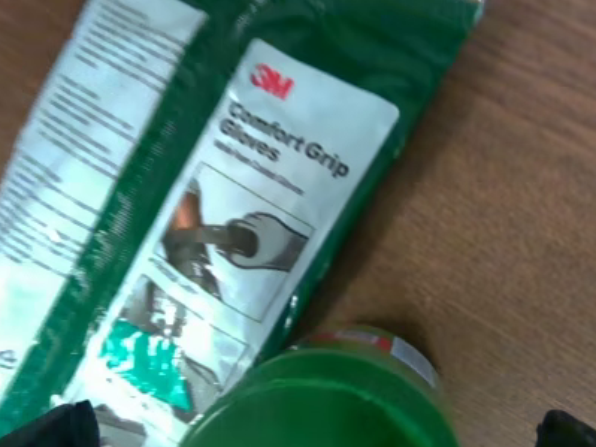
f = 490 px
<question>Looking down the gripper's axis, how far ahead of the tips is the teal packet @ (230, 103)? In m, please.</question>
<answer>Roughly 0.113 meters.</answer>
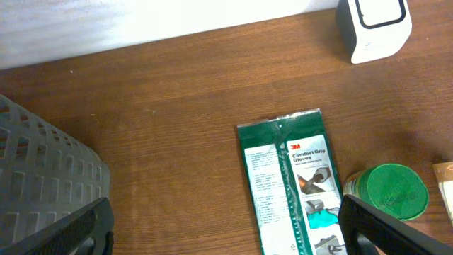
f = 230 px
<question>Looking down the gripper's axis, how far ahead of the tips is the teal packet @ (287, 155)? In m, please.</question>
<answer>Roughly 0.241 meters.</answer>
